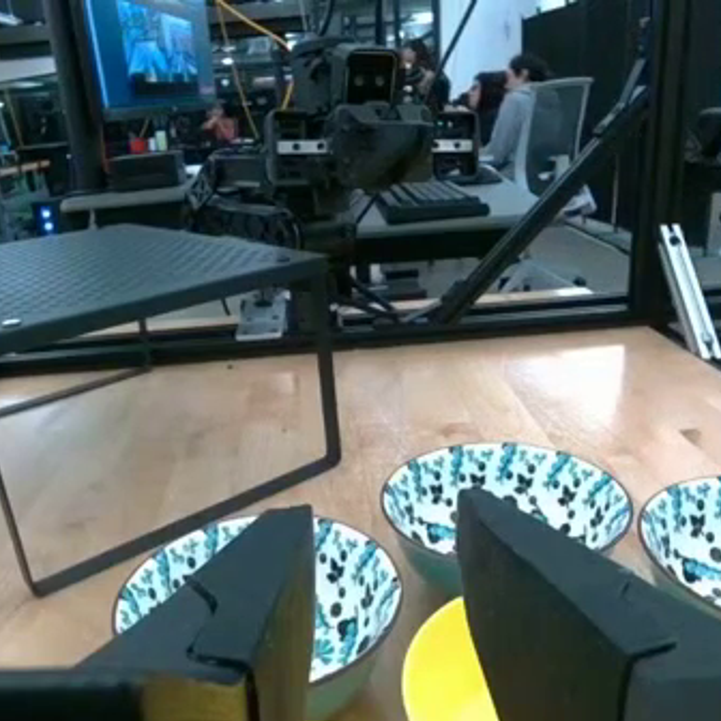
Can you tell me which way the gripper should slide sideways to line up with the yellow bowl at column 451, row 715? right
Does pushing the gripper 20 centimetres ahead make its fingertips overshoot the yellow bowl at column 451, row 715? Yes
